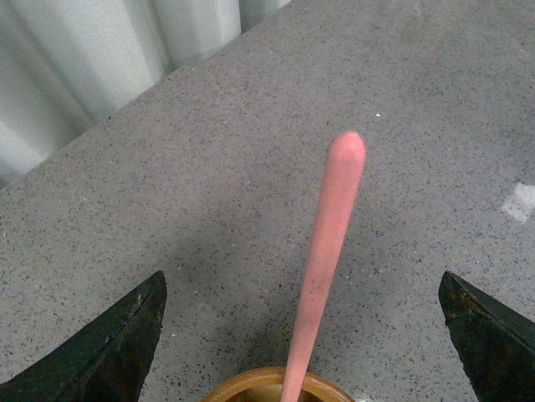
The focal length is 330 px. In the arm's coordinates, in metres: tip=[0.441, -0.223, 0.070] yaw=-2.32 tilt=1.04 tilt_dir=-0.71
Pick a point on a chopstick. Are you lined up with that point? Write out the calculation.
Chopstick: pixel (328, 243)
Where the gripper would land if it went straight down: (293, 279)
Offset right in the picture ≈ 0.009 m
Offset up in the picture ≈ 0.003 m
Picture right, in the arm's axes = (cos(yaw), sin(yaw)) = (cos(-2.32), sin(-2.32)) = (-0.681, -0.732)
Picture up, in the arm's axes = (-sin(yaw), cos(yaw)) = (0.732, -0.681)
Move = offset right · picture right + offset up · picture up = 0.009 · (-0.681, -0.732) + 0.003 · (0.732, -0.681) = (-0.004, -0.009) m
Target = tip + move = (0.441, -0.223) + (-0.004, -0.009) = (0.437, -0.232) m
Length of the move = √((-0.004)² + (-0.009)²) = 0.010 m
Lined up (within 0.02 m)? 0.010 < 0.02, so yes
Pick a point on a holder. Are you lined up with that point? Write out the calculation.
Holder: pixel (243, 386)
Where the gripper would land if it went straight down: (293, 279)
Offset right in the picture ≈ -0.019 m
Offset up in the picture ≈ -0.028 m
Picture right, in the arm's axes = (cos(yaw), sin(yaw)) = (cos(-2.32), sin(-2.32)) = (-0.681, -0.732)
Picture up, in the arm's axes = (-sin(yaw), cos(yaw)) = (0.732, -0.681)
Move = offset right · picture right + offset up · picture up = -0.019 · (-0.681, -0.732) + (-0.028) · (0.732, -0.681) = (-0.008, 0.033) m
Target = tip + move = (0.441, -0.223) + (-0.008, 0.033) = (0.433, -0.190) m
Length of the move = √((-0.008)² + 0.033²) = 0.034 m
Lined up (within 0.02 m)? 0.034 ≥ 0.02, so no
